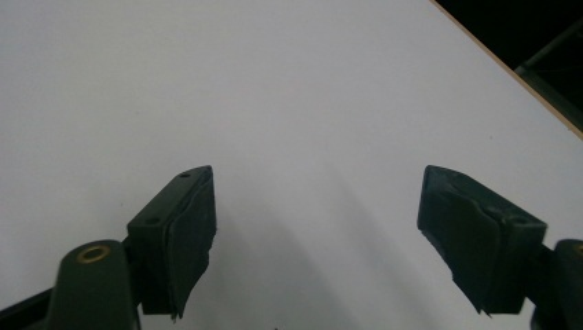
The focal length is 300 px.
Q1. In the actual world, pixel (580, 161) is how far from pixel (470, 44)? I need it in metres. Leave out the unit.
A1. 0.168

Q2. Find out if pixel (43, 227) is farther than 0.2 metres from the camera
True or false?
A2. false

Q3. Which is closer to the camera if you compare pixel (277, 65) and pixel (105, 176)?
A3. pixel (105, 176)

Q4. Do you think pixel (290, 249) or pixel (470, 44) is closer to the camera?
A4. pixel (290, 249)

Q5. which is nearer, pixel (563, 213) or pixel (580, 161)
A5. pixel (563, 213)

Q6. Calculate the distance from pixel (290, 249) to pixel (277, 65). I need it in metres. Leave out the unit.
A6. 0.120

